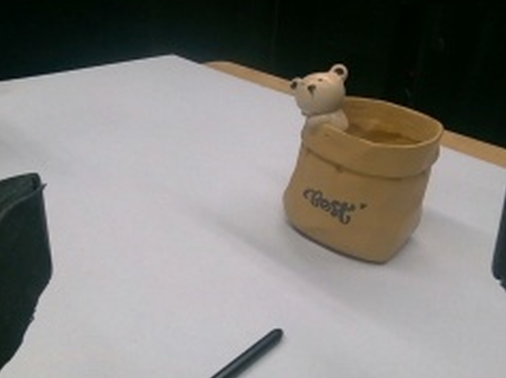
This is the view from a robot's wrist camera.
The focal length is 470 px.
<question>gripper aperture needed for the tan cup?
A) 12.4 cm
B) 7.3 cm</question>
<answer>B</answer>
<question>Which one is deeper in the image, the tan cup or the pen?
A) the tan cup
B) the pen</question>
<answer>A</answer>
